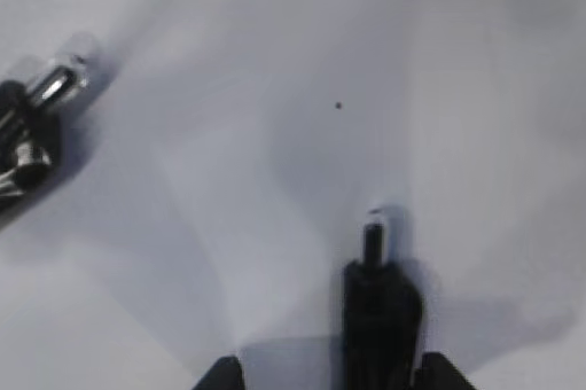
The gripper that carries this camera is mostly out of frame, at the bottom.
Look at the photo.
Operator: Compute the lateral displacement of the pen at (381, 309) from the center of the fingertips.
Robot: 0.4 inches to the right.
